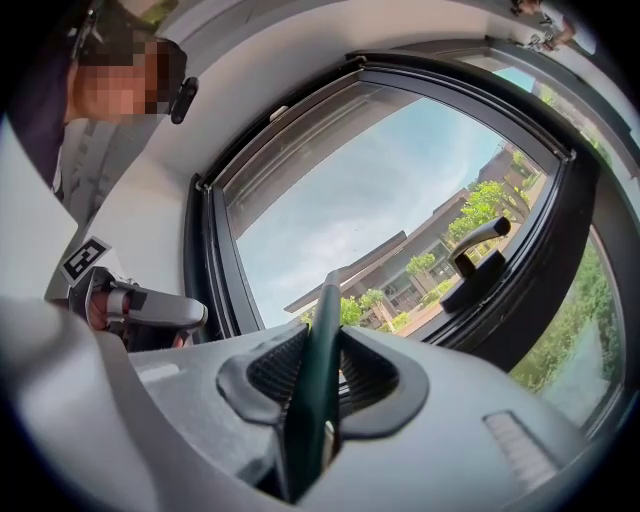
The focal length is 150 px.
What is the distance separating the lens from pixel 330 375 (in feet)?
0.242

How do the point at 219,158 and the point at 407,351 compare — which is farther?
the point at 219,158

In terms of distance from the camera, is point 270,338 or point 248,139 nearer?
point 270,338

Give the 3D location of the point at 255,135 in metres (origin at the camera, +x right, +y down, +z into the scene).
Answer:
(-0.227, -0.405, 0.403)

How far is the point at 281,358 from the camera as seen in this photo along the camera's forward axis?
0.071 meters

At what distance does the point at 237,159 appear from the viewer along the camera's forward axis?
0.441 m

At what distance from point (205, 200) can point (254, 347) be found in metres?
0.549

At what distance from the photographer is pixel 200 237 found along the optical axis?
347mm

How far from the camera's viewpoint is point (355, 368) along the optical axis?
78mm

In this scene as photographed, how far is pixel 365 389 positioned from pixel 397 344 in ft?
0.106

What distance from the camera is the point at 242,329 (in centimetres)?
27.6

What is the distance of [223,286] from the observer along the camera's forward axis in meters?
0.304

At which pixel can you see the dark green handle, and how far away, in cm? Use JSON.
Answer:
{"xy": [318, 380], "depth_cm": 7.0}

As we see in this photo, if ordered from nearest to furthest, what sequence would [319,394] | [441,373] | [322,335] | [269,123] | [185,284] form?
[441,373], [319,394], [322,335], [185,284], [269,123]

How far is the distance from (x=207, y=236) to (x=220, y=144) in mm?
392

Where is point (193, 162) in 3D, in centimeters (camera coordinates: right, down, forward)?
(-50.4, -36.8, 42.8)

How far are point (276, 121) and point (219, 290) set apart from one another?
1.749 ft

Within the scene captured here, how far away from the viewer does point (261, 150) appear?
46.7cm
